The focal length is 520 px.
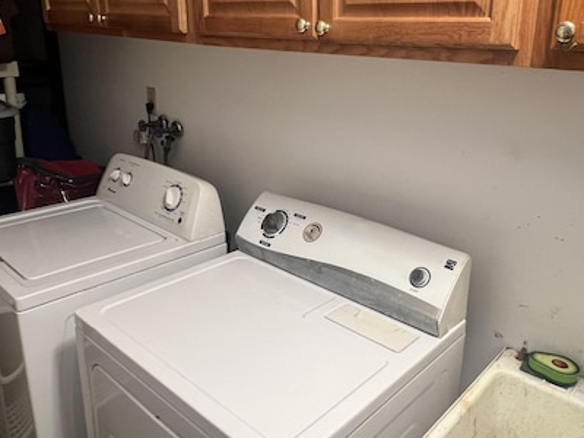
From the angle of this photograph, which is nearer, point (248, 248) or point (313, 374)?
point (313, 374)

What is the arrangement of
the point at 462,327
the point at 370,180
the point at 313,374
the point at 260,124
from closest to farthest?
the point at 313,374, the point at 462,327, the point at 370,180, the point at 260,124

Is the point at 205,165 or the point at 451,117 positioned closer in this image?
the point at 451,117

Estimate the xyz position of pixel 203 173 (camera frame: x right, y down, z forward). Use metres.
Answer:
(-0.35, -0.19, 2.11)

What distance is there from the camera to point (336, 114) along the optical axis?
5.11 ft

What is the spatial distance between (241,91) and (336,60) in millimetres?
462

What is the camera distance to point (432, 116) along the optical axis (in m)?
1.32

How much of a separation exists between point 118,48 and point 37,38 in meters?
0.60

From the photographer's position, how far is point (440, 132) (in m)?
1.32

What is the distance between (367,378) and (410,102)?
72 centimetres

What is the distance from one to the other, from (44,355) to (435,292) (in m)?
1.00

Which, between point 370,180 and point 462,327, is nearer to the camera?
point 462,327

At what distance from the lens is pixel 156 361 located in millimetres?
1134

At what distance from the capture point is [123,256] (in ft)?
5.18

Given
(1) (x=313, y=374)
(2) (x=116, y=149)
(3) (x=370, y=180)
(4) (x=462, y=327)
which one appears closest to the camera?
(1) (x=313, y=374)

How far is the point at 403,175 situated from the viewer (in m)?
1.43

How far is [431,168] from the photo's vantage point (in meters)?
1.36

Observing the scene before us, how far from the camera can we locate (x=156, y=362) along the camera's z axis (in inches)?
44.4

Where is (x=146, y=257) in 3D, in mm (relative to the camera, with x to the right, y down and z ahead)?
(-416, 108, 1567)

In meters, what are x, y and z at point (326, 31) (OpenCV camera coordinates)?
(0.07, -0.39, 1.05)

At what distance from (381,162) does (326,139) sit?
0.73 feet

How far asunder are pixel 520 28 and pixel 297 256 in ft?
2.89

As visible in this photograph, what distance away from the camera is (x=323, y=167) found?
5.41 feet
